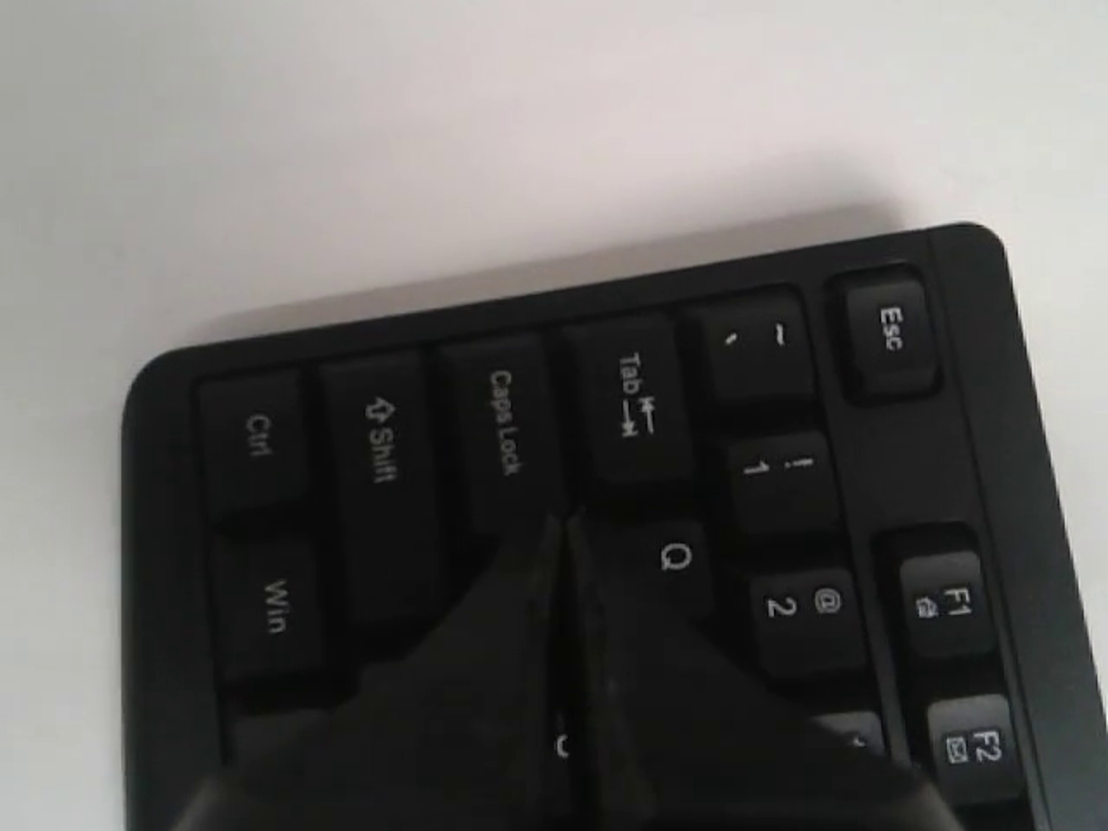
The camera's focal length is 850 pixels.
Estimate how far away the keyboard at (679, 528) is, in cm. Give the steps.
Physical span ~ 13.9 cm
Edges: (123, 528), (1062, 528)
Span in the image = 1062 - 123 = 939 px
Depth = focal length * physical span / span in the image = 850 * 13.9 / 939 = 12.6 cm
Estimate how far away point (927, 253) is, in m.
0.128
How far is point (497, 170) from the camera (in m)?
0.151
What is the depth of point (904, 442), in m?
0.124
